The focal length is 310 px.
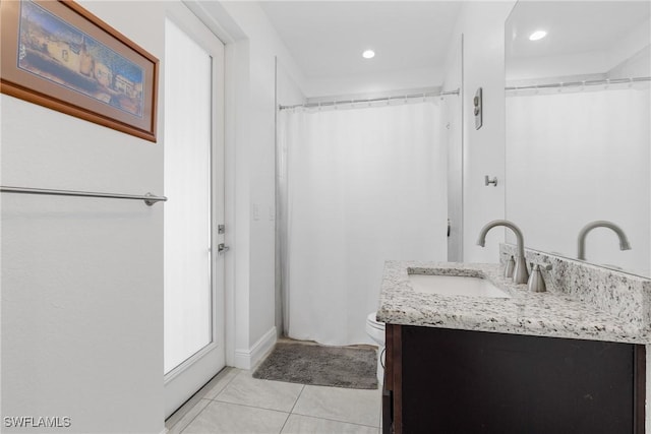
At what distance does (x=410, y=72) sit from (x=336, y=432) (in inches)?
122

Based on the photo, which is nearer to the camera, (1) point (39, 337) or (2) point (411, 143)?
(1) point (39, 337)

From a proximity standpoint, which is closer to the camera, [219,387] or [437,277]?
[437,277]

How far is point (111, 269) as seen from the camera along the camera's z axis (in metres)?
1.06

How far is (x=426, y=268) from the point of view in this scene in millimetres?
1348

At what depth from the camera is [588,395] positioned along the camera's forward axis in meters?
0.66

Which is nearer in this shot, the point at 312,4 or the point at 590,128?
the point at 590,128

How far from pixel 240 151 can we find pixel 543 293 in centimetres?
172

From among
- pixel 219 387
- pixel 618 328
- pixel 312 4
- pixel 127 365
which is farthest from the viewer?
pixel 312 4

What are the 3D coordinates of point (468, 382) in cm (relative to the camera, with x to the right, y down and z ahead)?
(33, 39, 71)

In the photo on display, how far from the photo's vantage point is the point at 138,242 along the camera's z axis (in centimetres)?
117

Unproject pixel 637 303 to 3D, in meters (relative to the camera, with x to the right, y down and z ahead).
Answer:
(0.64, 0.18, 0.63)

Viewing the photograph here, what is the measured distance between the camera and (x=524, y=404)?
69cm

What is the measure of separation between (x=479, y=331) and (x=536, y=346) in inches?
4.6

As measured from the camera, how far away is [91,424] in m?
1.00

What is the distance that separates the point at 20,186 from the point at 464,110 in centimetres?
237

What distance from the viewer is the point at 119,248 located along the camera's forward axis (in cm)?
109

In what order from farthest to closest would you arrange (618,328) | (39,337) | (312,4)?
(312,4)
(39,337)
(618,328)

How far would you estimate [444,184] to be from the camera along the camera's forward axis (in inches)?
88.9

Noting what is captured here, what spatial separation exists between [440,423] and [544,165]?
0.90 metres

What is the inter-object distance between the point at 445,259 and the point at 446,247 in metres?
0.09

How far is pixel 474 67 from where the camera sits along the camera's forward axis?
1914mm

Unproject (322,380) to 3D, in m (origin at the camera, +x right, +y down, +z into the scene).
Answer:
(-0.02, 1.01, 1.88)
